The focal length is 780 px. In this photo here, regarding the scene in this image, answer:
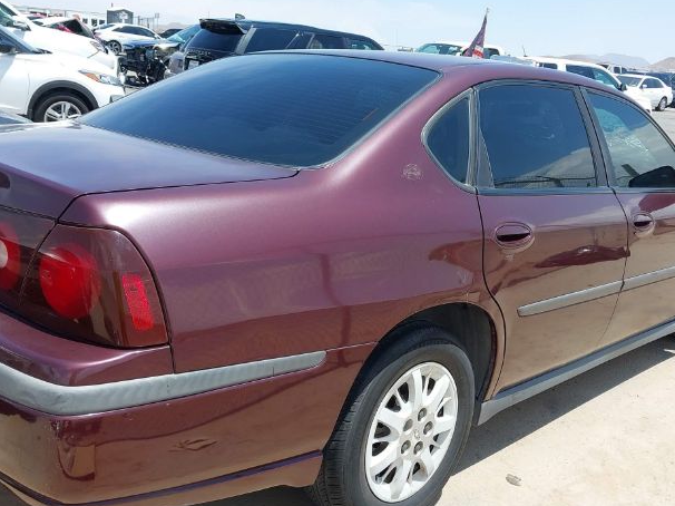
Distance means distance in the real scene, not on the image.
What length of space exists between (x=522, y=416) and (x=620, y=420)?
1.53 ft

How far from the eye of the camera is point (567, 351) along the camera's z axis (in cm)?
325

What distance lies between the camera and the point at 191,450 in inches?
77.4

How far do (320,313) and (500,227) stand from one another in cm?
87

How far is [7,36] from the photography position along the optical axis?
26.6ft

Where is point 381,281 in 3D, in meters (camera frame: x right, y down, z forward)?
(0.13, 0.08, 2.28)

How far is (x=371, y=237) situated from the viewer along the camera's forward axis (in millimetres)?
2269

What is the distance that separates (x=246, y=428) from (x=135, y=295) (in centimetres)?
48

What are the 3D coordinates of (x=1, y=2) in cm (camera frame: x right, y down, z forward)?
(-574, -427, 1295)

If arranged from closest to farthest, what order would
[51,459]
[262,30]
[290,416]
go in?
[51,459]
[290,416]
[262,30]

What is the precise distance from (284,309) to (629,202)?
1993 millimetres

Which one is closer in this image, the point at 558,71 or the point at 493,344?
the point at 493,344

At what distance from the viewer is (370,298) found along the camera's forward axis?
2250 millimetres

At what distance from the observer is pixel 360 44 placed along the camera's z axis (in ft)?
39.9

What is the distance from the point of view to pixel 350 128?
2518 millimetres

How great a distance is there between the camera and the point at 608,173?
3394 millimetres

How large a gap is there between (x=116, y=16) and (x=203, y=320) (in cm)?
4198

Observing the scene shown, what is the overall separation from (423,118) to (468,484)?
1410mm

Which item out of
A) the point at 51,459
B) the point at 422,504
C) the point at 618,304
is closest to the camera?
the point at 51,459

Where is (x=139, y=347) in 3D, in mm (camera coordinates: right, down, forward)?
(-475, 226, 1857)

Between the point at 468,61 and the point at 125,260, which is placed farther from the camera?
the point at 468,61

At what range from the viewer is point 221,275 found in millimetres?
1952

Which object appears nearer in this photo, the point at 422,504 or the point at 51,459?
the point at 51,459
